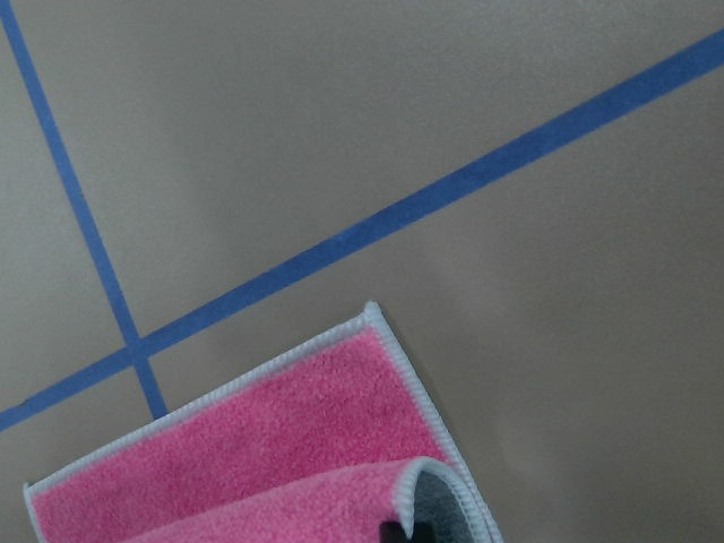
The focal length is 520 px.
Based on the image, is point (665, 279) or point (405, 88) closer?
point (665, 279)

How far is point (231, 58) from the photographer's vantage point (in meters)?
0.229

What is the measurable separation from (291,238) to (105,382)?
13.3 centimetres

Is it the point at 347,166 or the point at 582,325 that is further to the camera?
the point at 347,166

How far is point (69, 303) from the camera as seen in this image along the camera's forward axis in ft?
0.901

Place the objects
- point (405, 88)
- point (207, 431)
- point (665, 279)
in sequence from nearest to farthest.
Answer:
point (665, 279), point (405, 88), point (207, 431)

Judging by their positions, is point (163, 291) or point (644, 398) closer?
point (644, 398)

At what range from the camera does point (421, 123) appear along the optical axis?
19.8 cm

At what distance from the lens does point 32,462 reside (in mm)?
293

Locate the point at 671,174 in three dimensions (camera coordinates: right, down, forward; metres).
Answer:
(0.100, -0.031, 0.168)

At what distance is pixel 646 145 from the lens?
0.170 metres

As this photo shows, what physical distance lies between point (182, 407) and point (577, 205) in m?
0.193

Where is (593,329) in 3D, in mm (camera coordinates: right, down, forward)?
(79, 21, 179)

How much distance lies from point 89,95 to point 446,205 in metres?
0.191

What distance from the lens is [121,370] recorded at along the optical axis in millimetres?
263

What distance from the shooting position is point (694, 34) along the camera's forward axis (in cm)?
16.3

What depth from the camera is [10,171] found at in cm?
28.7

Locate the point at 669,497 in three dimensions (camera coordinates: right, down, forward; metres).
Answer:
(0.102, 0.076, 0.173)

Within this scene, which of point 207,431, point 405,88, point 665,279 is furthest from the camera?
point 207,431

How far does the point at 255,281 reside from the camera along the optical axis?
230mm

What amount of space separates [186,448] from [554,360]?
0.561 feet

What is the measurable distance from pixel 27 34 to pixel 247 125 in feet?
0.493

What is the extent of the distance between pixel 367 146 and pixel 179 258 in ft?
0.346
